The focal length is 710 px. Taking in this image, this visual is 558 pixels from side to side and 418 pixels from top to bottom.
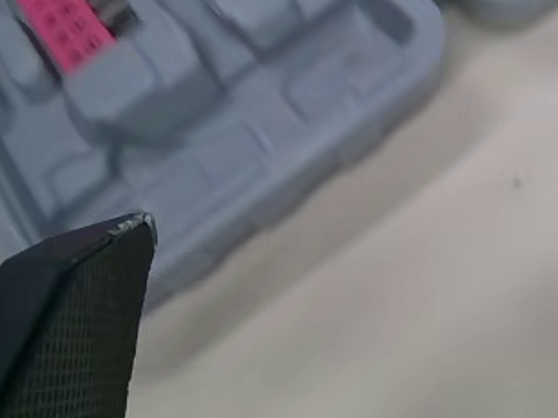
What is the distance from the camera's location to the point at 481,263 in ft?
0.525

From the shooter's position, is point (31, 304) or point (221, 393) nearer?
point (31, 304)

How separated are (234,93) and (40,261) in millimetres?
116

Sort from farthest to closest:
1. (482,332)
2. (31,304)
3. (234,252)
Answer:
(234,252), (482,332), (31,304)

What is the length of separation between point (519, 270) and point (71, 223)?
0.359 feet

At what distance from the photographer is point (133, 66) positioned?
0.609 feet

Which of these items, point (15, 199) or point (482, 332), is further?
point (15, 199)

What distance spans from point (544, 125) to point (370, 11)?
53 mm

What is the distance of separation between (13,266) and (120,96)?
111mm

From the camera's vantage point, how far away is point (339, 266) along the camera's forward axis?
168 millimetres

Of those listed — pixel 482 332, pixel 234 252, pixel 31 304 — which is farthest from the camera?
pixel 234 252

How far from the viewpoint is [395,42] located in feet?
0.593

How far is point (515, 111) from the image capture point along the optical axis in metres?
0.169

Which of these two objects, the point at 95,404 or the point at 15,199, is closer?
the point at 95,404

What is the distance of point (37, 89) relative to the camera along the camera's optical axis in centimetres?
19.5

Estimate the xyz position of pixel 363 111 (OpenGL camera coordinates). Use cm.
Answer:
(2.0, 2.3, -16.4)

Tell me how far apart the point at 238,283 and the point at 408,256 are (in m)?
0.042

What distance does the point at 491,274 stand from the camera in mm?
159

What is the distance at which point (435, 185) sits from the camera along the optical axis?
0.168m

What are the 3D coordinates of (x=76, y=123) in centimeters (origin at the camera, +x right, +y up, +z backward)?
(-5.2, 2.2, -18.9)

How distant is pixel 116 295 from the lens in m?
0.090

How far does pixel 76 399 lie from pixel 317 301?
9.6cm

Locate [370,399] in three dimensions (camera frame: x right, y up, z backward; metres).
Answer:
(0.020, -0.042, -0.158)
